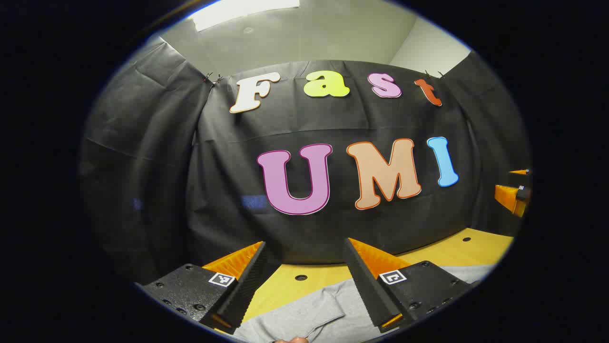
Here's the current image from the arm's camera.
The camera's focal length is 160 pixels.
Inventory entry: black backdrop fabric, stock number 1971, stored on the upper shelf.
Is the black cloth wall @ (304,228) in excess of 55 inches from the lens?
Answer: nope
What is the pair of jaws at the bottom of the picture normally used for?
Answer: They are used for gripping and picking up objects.
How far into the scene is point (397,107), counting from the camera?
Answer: 25 inches
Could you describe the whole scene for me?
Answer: A round fisheye view shows black fabric hung like a backdrop, with colourful letters on it reading "Fast UMI". Below it is a yellowish wooden surface with grey cloth lying on it. Two black gripper jaws with orange parts reach in from the bottom.
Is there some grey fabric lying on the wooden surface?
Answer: Yes, grey fabric is lying on the wooden surface.
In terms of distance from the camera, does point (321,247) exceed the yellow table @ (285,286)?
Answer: yep
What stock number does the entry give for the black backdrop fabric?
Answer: The entry gives stock number 1971.
